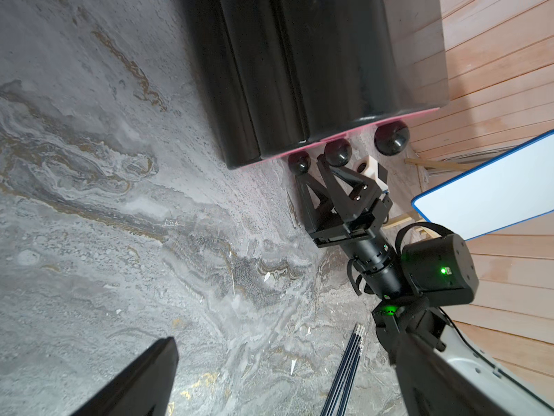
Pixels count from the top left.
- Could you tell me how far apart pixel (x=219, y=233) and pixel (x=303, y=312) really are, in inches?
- 6.9 inches.
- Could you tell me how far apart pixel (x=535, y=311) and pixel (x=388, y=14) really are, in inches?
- 30.7 inches.
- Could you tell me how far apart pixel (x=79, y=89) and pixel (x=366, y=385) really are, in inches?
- 23.1 inches.
